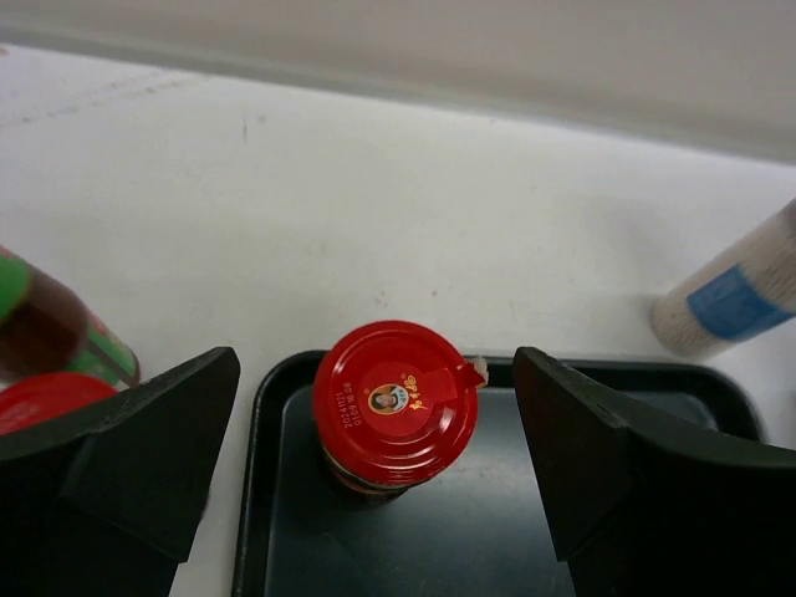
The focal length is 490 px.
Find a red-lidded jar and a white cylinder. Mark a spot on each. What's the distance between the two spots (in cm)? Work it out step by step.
Red-lidded jar: pixel (396, 397), depth ≈ 19.1 cm
White cylinder: pixel (739, 297), depth ≈ 30.6 cm
Offset in the image plane ≈ 22.5 cm
Depth offset = 30.6 − 19.1 = 11.5 cm
Total distance = √(offset in the image plane² + depth offset²) = √(22.5² + 11.5²) = 25.3 cm
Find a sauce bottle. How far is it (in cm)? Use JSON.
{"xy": [51, 332], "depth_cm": 21.5}
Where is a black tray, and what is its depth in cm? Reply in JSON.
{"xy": [465, 534], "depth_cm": 29.8}
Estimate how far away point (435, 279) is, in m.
0.377
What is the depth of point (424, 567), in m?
0.287
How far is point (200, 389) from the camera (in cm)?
12.3
